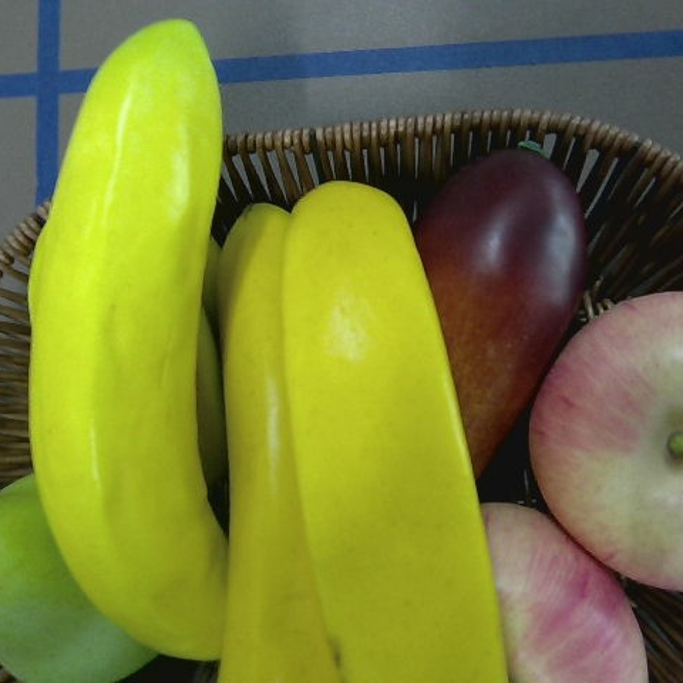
Input: Moving your eyes upward from the bottom of the picture, which do you hit first: the banana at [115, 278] or the green pear?
a) the green pear b) the banana
Output: a) the green pear
Input: If the gripper drifted off the banana and ended up over the green pear, which way did it drift, right or left?
a) right b) left
Output: b) left
Input: Suppose the green pear got nudged directly toward the banana. Would it move to the left or right in the image?
a) left b) right
Output: b) right
